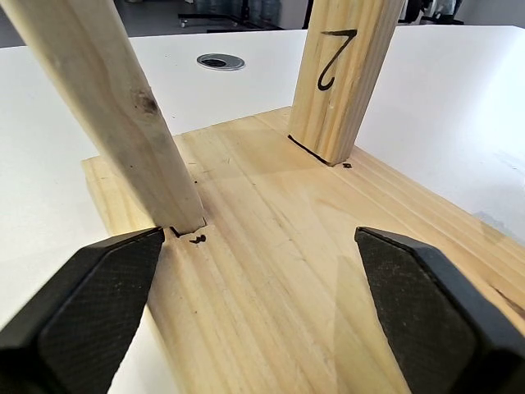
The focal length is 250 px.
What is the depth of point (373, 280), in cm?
8.5
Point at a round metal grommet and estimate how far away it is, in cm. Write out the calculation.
Pixel: (223, 61)
Edge pixels: (197, 61), (244, 61)
Apparent size = 244 - 197 = 47 px
Real size ≈ 6.0 cm
Depth = focal length * real size / apparent size = 250 * 6.0 / 47 = 31.9 cm
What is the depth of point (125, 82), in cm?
6.8
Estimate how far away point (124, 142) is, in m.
0.077
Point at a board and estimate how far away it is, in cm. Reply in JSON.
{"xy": [261, 307], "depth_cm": 9.0}
